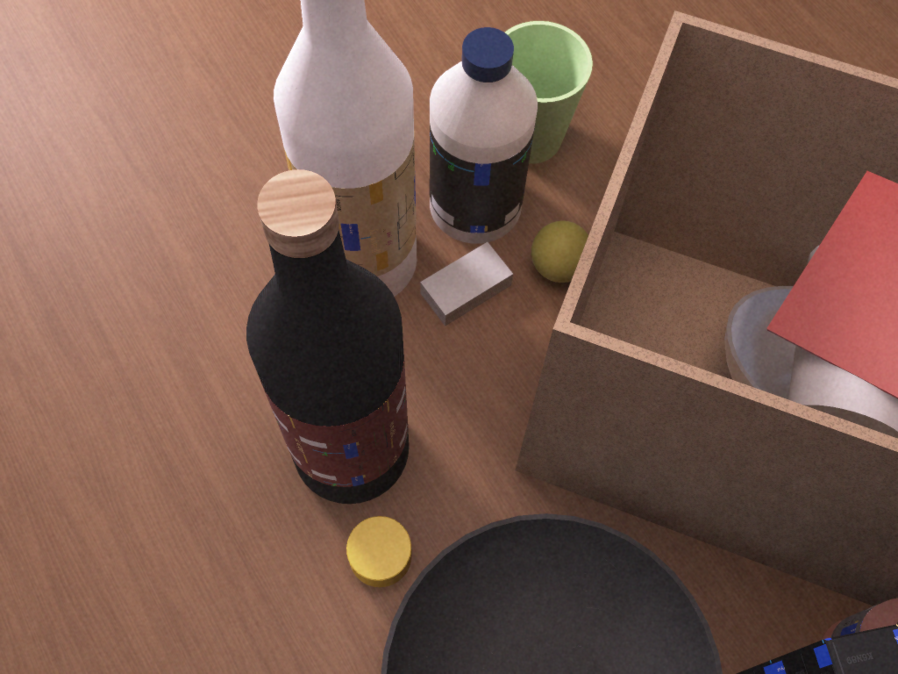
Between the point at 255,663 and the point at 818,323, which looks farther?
the point at 255,663

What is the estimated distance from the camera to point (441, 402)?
67.7cm

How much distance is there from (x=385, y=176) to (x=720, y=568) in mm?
319

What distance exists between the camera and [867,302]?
0.518 m

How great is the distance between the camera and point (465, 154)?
630 mm

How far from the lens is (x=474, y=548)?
599 millimetres

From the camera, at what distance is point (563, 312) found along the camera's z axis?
1.513ft

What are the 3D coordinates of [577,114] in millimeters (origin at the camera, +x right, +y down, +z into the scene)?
(99, -171, 776)

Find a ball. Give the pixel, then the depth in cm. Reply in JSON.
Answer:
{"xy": [559, 250], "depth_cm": 68.0}

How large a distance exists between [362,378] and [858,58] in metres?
0.547

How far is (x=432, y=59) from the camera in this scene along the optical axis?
79.5cm

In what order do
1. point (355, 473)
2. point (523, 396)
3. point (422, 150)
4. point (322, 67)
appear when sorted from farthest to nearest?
point (422, 150) → point (523, 396) → point (355, 473) → point (322, 67)

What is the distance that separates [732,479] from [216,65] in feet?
1.665

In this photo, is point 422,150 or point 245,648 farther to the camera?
point 422,150

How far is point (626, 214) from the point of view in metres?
0.706

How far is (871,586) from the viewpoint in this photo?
0.597m

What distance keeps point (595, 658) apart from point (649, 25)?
49.4 centimetres

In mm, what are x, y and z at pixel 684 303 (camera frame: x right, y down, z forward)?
(165, -24, 707)
